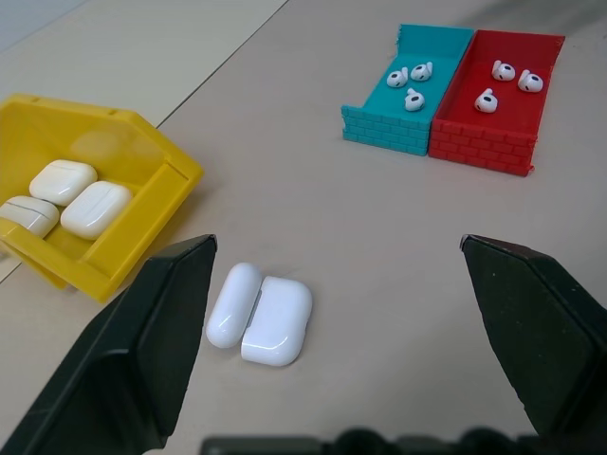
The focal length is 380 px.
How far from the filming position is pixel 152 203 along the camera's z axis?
249mm

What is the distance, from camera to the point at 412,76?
0.35 meters

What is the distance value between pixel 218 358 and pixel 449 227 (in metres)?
0.16

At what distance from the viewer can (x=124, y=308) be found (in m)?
0.06

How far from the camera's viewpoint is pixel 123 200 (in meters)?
0.28

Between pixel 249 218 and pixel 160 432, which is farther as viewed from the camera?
pixel 249 218

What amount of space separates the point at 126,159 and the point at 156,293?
0.813ft

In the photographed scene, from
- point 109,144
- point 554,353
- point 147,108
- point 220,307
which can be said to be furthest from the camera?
point 147,108

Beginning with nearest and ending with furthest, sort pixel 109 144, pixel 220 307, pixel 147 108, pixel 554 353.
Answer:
pixel 554 353
pixel 220 307
pixel 109 144
pixel 147 108

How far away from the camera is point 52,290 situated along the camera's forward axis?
0.26 m

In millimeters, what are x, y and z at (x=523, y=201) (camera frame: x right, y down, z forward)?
(144, -19, 242)

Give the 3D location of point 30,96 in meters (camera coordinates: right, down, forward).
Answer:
(-0.213, -0.105, 0.289)

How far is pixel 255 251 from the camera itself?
252mm

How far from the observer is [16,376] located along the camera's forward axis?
0.729 feet

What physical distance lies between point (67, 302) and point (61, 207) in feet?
0.30

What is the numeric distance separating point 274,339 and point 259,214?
106mm

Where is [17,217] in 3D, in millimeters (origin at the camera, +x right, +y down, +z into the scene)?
(-218, -9, 282)

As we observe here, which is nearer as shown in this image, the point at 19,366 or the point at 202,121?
the point at 19,366

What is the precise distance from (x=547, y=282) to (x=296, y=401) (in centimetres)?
15.0

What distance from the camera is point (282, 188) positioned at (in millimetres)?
286

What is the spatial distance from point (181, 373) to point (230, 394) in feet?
0.44

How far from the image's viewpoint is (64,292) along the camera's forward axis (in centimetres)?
25.5

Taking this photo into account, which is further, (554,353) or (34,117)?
(34,117)
